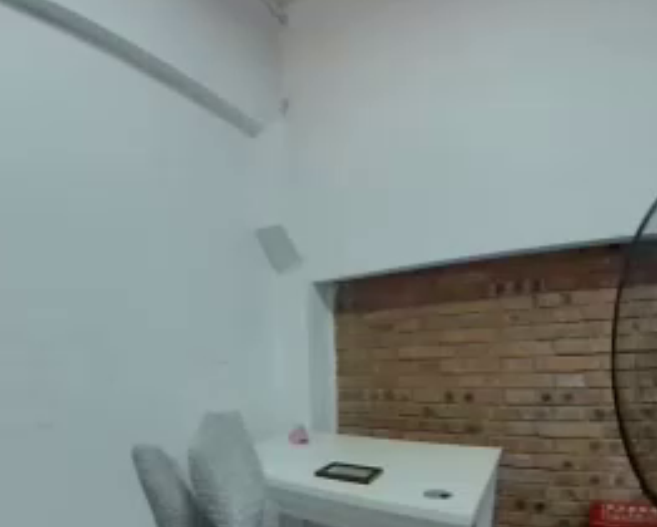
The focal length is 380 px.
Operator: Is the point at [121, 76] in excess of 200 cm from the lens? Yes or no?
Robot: No
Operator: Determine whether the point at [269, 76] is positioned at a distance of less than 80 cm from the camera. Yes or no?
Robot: No
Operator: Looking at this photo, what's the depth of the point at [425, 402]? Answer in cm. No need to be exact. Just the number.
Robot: 150
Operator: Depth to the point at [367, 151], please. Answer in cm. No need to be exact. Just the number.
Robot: 168
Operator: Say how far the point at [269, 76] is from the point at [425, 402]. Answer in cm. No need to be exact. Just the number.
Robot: 172
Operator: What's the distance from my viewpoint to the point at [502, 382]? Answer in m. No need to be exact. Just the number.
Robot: 1.38
